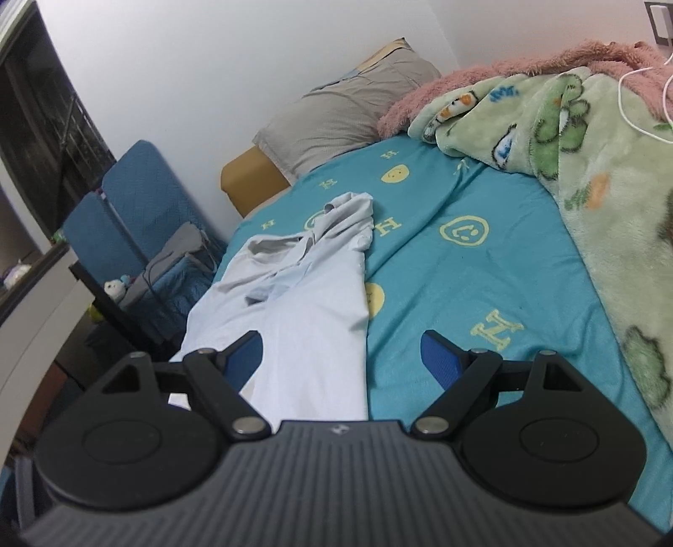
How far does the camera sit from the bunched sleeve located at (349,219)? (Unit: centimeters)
52.3
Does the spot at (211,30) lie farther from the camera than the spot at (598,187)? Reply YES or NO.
YES
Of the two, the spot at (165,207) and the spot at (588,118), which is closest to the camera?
spot at (588,118)
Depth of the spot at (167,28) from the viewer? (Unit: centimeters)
86.2
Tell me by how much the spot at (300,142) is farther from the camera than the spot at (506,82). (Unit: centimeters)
48.2
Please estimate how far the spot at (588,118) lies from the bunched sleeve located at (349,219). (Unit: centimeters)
40.5
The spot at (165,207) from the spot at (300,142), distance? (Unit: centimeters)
70.8
